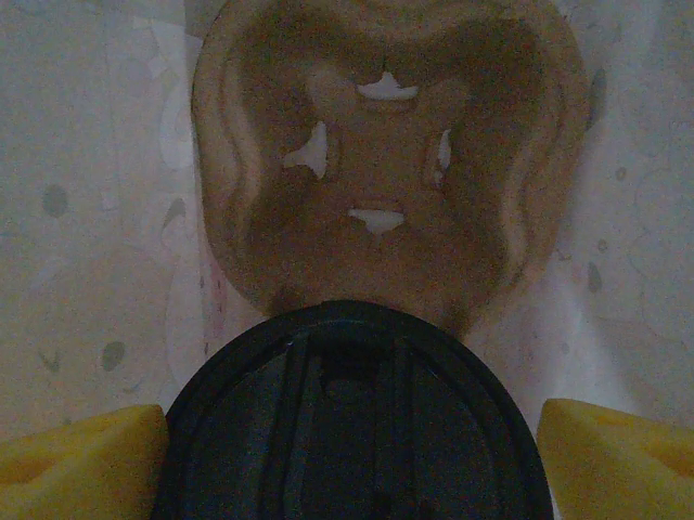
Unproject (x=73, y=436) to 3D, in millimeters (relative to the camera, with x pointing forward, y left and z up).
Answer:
(75, 49, -31)

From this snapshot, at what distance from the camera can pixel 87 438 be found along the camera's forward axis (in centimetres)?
7.3

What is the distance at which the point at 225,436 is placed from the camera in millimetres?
92

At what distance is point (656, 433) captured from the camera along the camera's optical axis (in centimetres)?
7.2

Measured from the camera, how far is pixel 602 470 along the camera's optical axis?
71 mm

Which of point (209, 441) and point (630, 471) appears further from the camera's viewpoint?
point (209, 441)

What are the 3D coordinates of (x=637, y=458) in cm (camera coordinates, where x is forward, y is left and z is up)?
(6.4, -4.4, -3.1)

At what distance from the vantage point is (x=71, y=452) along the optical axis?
0.069m

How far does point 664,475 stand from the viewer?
6.0 cm

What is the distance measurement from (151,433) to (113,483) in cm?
1.3

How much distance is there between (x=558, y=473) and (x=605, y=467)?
0.018m

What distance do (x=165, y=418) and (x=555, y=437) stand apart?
0.085 meters

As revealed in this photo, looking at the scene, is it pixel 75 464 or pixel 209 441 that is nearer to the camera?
pixel 75 464

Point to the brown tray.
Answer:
(380, 163)

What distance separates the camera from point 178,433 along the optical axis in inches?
3.63

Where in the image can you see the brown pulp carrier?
(380, 249)

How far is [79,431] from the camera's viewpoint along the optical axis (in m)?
0.077

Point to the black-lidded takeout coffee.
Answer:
(352, 428)
